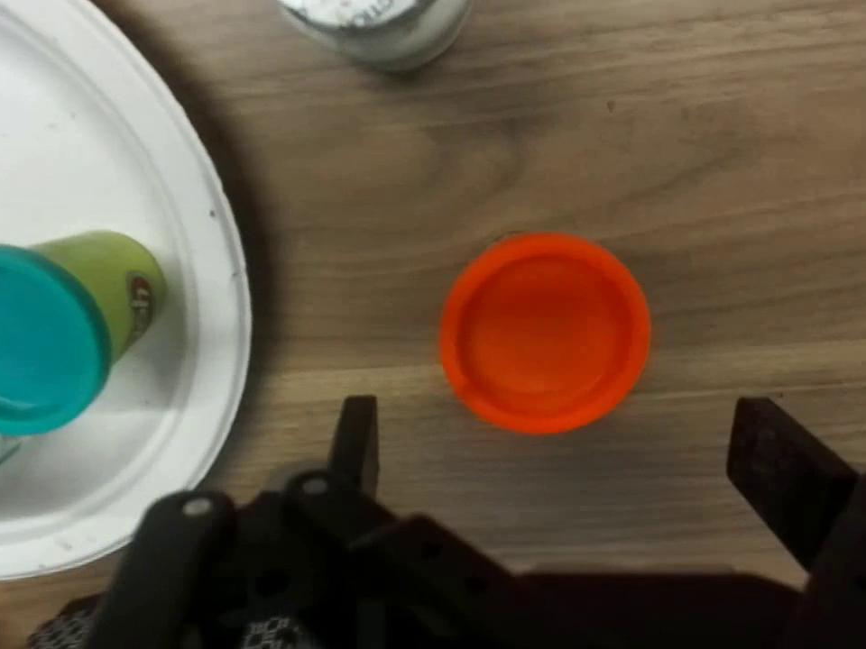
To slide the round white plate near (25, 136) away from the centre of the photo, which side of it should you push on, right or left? right
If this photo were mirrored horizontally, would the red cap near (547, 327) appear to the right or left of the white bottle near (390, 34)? left
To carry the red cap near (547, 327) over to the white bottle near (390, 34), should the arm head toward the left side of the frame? yes
